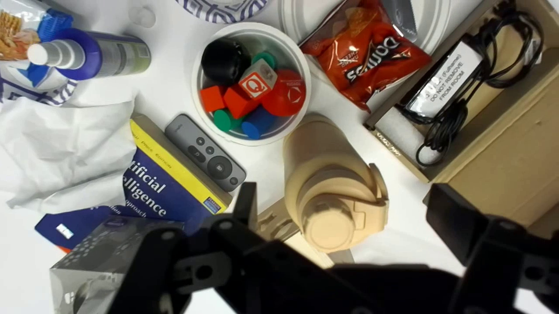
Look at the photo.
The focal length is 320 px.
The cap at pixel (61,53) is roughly 2.4cm across.
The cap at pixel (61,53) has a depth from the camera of 29.3cm.
